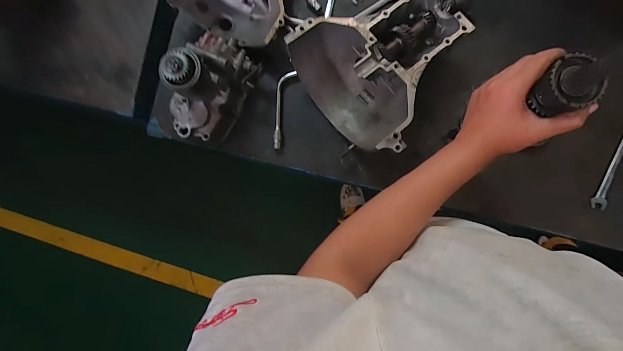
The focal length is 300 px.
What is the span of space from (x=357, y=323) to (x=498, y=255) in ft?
0.513

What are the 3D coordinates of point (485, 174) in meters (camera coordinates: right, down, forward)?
(0.383, -0.003, 0.662)

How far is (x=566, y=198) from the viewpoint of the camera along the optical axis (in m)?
0.643

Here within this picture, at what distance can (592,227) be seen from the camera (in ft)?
2.068

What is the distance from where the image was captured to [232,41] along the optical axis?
25.40 inches

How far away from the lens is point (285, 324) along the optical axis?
23.0cm

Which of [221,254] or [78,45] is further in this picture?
[221,254]

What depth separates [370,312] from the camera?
0.691 feet

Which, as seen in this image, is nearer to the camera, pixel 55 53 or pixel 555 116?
pixel 555 116

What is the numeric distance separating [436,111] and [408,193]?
0.363 m

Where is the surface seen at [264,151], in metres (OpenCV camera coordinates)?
(-0.107, -0.055, 0.686)

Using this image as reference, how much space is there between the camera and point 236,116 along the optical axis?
67.9 centimetres

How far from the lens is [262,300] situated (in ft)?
0.870

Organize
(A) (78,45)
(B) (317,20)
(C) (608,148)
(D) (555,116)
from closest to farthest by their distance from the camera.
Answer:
1. (D) (555,116)
2. (B) (317,20)
3. (C) (608,148)
4. (A) (78,45)

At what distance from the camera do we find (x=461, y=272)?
0.265m

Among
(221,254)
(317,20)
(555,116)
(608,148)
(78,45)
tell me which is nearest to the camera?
(555,116)

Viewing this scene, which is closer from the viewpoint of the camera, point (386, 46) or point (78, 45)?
point (386, 46)

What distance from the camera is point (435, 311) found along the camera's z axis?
0.249 metres

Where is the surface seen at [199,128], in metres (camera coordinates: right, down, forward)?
(-0.224, -0.094, 0.600)

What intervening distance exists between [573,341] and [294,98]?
603 mm

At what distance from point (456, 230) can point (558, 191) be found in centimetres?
46.9

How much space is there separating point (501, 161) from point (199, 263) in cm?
129.7

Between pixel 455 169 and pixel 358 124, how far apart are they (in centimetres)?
31.2
